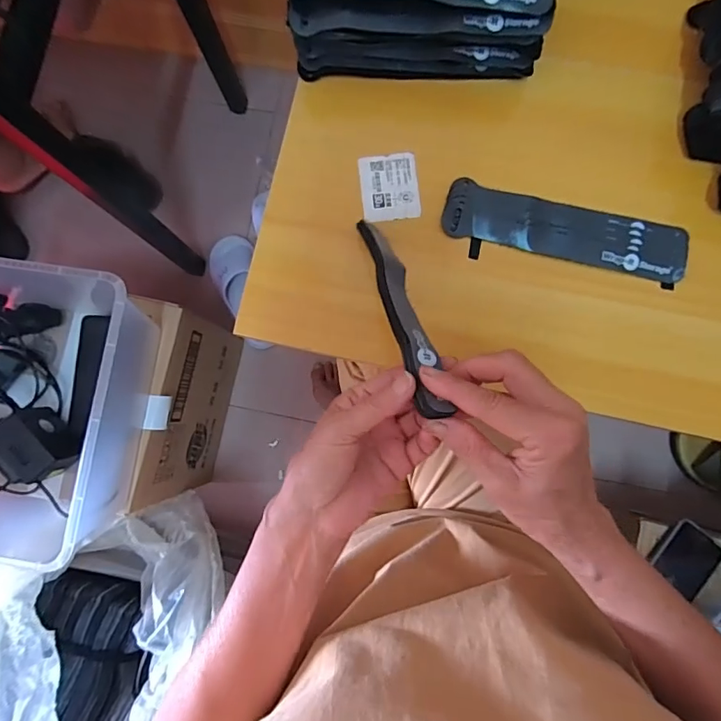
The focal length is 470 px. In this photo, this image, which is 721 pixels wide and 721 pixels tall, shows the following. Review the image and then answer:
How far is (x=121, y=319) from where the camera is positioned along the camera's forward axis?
18.79 inches

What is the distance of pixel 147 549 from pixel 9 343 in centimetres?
32.2

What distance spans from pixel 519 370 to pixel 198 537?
56.6 cm

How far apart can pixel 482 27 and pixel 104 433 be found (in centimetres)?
50.3

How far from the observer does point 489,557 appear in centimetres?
35.3

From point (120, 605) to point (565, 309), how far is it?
2.143 feet

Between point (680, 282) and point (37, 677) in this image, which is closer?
point (680, 282)

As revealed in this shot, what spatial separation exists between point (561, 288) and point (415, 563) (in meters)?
0.250

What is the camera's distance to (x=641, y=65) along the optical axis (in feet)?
1.385

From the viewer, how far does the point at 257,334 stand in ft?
1.283

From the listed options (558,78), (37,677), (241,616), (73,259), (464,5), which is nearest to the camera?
(241,616)

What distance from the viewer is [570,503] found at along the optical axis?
25.0 centimetres

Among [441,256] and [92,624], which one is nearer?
[441,256]

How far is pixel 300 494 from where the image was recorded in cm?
27.6

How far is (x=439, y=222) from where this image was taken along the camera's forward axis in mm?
400

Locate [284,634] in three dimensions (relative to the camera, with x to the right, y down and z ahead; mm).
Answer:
(-47, 169, 287)

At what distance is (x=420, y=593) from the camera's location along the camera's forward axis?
0.338 metres

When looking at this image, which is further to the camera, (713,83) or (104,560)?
(104,560)

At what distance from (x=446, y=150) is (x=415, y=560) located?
0.364m

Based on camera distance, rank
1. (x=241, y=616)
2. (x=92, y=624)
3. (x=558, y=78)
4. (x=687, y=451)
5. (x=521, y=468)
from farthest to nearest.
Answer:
(x=687, y=451) → (x=92, y=624) → (x=558, y=78) → (x=241, y=616) → (x=521, y=468)

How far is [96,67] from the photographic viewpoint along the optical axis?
0.939m

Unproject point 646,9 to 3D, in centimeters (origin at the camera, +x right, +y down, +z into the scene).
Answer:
(26.4, -32.4, 43.1)

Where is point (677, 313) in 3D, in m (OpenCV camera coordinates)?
(0.260, -0.039, 0.383)
